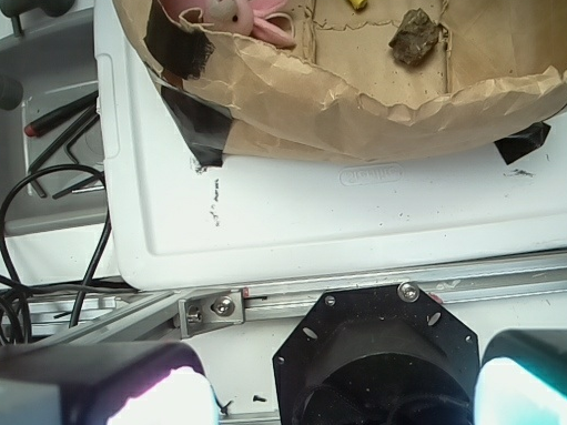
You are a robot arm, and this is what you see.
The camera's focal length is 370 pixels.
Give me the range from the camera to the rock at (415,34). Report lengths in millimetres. 256 millimetres.
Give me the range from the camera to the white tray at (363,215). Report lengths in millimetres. 279 millimetres.
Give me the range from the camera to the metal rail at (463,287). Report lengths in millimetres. 273 millimetres.
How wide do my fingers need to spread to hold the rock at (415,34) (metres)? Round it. 0.03 metres.
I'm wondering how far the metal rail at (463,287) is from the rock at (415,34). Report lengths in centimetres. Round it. 19 centimetres.
